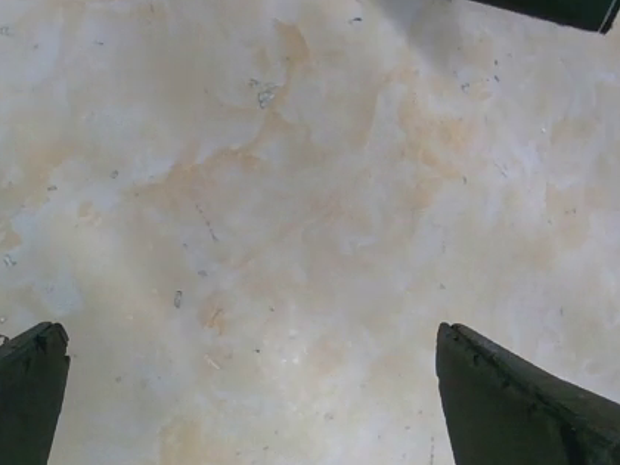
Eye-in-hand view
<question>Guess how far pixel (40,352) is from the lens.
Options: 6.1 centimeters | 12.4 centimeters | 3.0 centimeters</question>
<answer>12.4 centimeters</answer>
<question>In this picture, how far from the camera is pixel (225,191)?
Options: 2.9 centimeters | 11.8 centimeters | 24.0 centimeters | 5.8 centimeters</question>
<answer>24.0 centimeters</answer>
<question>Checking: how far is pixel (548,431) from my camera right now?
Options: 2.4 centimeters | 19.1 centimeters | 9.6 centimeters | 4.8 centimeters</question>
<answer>9.6 centimeters</answer>
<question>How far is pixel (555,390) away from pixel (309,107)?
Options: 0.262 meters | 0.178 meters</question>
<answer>0.178 meters</answer>
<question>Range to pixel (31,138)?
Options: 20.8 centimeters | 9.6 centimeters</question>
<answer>20.8 centimeters</answer>
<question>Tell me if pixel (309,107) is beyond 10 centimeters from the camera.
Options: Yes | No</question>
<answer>Yes</answer>
